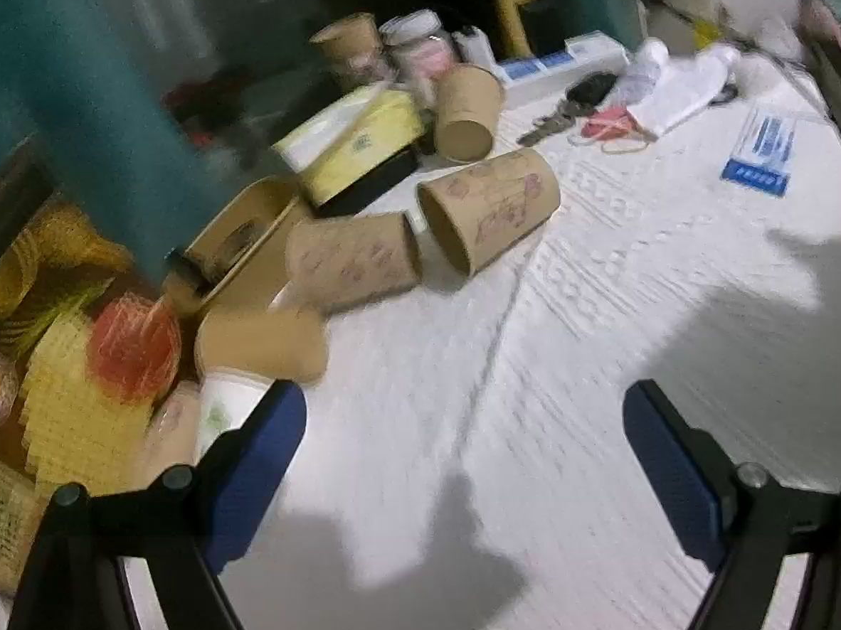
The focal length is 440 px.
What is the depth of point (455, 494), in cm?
21.7
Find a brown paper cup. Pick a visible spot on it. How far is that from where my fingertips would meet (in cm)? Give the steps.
Where the fingertips would meet: pixel (461, 379), depth ≈ 13.1 cm
Brown paper cup: pixel (481, 207), depth ≈ 29.5 cm
Forward = object depth - fingertip depth = 29.5 - 13.1 = 16.4 cm
Right of the fingertips ≈ 1.3 cm
Down from the fingertips ≈ -7.4 cm
Distance = √(forward² + right² + down²) = √(16.4² + 1.3² + (-7.4)²) = 18.0 cm
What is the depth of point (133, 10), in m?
0.686
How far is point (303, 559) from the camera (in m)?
0.210
